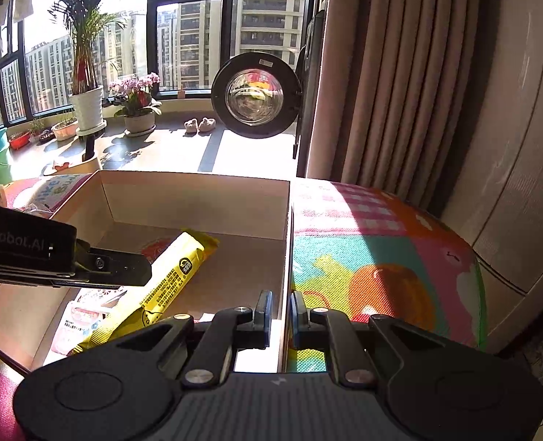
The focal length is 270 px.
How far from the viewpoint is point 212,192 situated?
0.238m

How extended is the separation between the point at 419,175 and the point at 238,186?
17.14 inches

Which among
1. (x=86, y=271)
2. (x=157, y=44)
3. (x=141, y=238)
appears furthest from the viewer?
(x=157, y=44)

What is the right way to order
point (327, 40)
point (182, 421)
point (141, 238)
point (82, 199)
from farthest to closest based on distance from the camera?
point (327, 40) > point (141, 238) > point (82, 199) > point (182, 421)

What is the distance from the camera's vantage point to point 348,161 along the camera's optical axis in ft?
1.715

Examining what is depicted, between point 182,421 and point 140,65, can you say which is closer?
point 182,421

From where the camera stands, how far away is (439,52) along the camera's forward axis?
34.8cm

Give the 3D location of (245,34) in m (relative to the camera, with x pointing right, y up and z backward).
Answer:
(-0.224, 1.530, -1.855)

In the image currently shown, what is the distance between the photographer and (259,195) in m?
0.235

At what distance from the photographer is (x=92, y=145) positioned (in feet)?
2.859

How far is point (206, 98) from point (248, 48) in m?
0.559

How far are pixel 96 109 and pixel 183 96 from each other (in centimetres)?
80.7

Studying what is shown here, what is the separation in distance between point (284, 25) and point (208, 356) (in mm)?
2395

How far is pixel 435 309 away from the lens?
206 mm

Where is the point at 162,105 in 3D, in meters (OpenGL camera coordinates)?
(-0.962, 1.017, -2.102)

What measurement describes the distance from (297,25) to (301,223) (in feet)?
7.264

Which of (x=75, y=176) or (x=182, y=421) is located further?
(x=75, y=176)

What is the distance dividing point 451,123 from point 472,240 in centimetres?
23.1

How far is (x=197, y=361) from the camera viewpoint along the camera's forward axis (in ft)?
0.197

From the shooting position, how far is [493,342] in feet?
1.127

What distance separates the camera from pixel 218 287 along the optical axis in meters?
0.209

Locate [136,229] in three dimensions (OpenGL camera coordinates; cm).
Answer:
(-14.2, -0.8, -26.1)

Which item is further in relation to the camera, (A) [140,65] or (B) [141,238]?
(A) [140,65]
